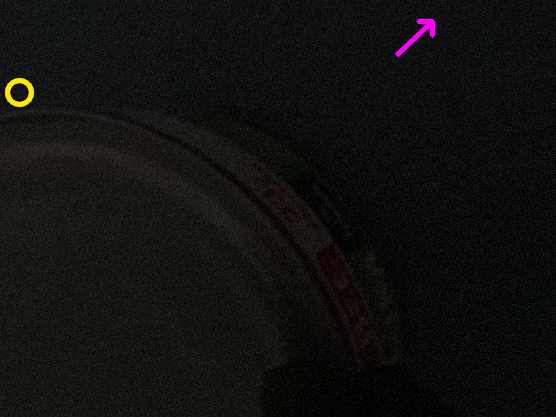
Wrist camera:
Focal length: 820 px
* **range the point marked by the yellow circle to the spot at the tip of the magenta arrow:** 8 centimetres
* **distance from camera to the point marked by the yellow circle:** 15 centimetres
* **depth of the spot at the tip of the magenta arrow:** 12 centimetres
